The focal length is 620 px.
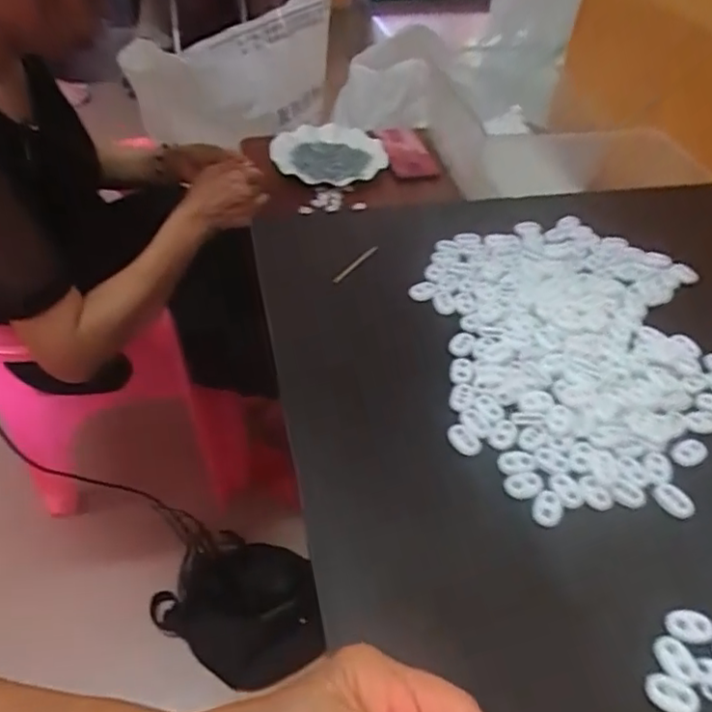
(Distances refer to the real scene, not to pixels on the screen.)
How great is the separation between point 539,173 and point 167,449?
73.3 centimetres

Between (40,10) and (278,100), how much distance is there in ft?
2.951

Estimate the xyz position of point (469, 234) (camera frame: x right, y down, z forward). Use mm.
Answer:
(97, -104, 533)

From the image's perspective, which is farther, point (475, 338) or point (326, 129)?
point (326, 129)

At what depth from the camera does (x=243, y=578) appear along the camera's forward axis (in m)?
1.090

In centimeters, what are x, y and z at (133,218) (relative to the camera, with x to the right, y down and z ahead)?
(-40.4, -25.0, 112.8)

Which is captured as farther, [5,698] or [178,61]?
[178,61]

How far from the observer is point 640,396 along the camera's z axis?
41.1cm

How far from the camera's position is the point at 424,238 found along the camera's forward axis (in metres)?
0.519

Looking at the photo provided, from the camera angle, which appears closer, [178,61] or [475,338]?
[475,338]

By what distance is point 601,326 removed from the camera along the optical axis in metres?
0.455

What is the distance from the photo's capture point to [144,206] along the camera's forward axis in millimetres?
1101

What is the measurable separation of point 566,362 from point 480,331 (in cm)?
6.4

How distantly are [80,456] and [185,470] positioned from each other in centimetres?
17.6

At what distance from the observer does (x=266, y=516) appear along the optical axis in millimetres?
1135

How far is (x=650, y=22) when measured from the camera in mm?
1281

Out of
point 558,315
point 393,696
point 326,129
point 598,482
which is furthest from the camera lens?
point 326,129

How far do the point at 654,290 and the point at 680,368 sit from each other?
0.095 meters

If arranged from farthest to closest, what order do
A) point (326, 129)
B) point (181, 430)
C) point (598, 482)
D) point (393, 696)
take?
point (326, 129)
point (181, 430)
point (598, 482)
point (393, 696)

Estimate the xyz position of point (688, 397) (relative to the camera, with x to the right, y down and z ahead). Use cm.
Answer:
(22.6, 2.8, 42.2)

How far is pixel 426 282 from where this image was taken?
0.492 meters

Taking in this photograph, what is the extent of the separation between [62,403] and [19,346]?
0.673ft

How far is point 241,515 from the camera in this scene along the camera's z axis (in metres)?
1.135
